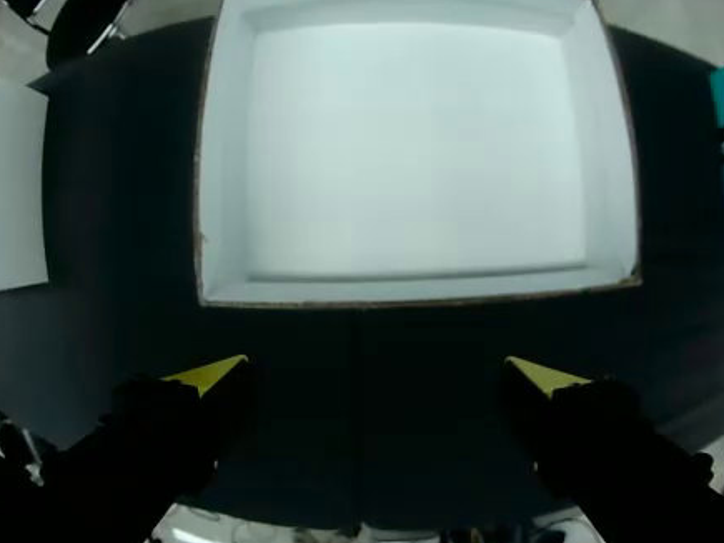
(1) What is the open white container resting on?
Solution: It is resting on a table with a black covering.
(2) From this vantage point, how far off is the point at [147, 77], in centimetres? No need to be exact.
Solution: Roughly 34 centimeters from the viewpoint.
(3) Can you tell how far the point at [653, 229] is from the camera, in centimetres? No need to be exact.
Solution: It's 33 centimeters away.
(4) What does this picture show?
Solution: Two dark gripper arms with yellow tips reach over a black-covered table that holds an open, empty white box.
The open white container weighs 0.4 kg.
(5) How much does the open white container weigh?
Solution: 0.4 kg
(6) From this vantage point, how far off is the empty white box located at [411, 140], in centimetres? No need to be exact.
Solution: Around 33 centimeters.
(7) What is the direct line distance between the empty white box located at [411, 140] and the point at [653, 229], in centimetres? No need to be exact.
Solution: 33 centimeters or so.
